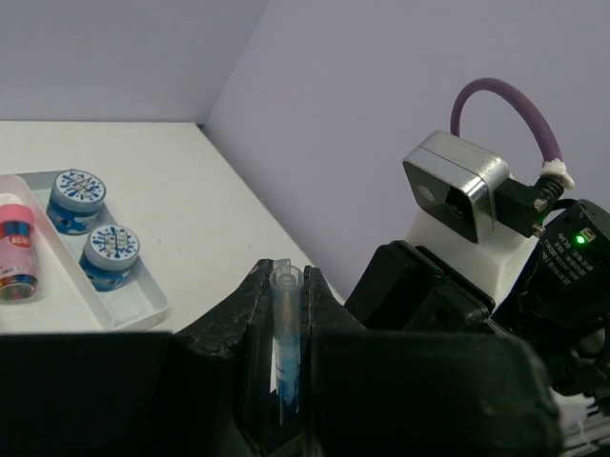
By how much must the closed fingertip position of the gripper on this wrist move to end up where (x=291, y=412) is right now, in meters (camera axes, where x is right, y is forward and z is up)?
(0.000, 0.014, -0.063)

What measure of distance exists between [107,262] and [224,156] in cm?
53.5

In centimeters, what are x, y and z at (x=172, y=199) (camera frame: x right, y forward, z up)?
(-24.3, 68.2, 5.9)

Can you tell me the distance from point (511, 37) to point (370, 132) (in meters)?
0.27

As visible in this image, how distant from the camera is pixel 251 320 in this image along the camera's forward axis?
89 millimetres

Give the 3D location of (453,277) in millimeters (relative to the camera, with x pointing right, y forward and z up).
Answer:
(72, 180, -22)

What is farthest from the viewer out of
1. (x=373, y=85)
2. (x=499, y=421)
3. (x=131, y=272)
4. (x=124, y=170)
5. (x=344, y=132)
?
(x=344, y=132)

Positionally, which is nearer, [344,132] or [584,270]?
[584,270]

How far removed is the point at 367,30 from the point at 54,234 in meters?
0.61

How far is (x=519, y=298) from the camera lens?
8.63 inches

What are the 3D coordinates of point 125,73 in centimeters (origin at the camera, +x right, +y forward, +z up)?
(-33.1, 68.2, 29.1)

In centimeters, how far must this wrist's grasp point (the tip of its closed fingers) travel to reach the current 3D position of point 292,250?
64.4

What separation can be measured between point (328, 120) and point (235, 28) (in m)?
0.27

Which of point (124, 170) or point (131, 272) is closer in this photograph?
point (131, 272)

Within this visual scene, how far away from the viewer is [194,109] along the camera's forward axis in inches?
34.90

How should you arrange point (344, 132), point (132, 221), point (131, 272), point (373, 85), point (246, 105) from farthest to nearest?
1. point (246, 105)
2. point (344, 132)
3. point (373, 85)
4. point (132, 221)
5. point (131, 272)

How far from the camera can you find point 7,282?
0.40 meters

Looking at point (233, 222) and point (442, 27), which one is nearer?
point (442, 27)

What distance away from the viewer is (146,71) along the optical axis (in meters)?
0.71

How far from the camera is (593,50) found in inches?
20.64

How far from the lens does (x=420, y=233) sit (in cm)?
20.0

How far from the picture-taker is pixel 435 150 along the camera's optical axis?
0.503 ft

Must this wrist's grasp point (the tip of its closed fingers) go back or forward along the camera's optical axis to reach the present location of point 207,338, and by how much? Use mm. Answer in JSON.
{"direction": "back", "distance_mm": 75}

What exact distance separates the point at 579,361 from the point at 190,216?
600 millimetres

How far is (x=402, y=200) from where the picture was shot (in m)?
0.73

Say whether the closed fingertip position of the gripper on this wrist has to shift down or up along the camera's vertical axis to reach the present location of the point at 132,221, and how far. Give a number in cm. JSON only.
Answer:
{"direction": "up", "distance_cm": 3.4}

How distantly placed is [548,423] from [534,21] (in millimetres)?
697
